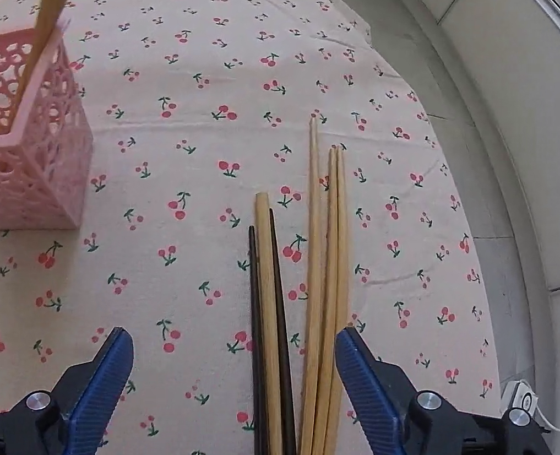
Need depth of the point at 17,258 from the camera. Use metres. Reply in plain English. Measured from the camera, the point at 17,258 is 0.161 metres away.
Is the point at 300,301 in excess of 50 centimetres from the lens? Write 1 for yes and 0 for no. 0
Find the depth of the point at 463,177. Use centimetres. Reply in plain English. Relative to the camera, the point at 463,177 sits at a depth of 66.8 centimetres.
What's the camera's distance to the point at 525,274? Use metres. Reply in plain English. From the viewpoint of this photo, the point at 525,274 is 0.620 metres away.
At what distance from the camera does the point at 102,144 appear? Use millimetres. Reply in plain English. Along the camera's viewing axis, the point at 102,144 is 202 millimetres out.
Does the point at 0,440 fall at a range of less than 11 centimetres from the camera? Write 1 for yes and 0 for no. 1
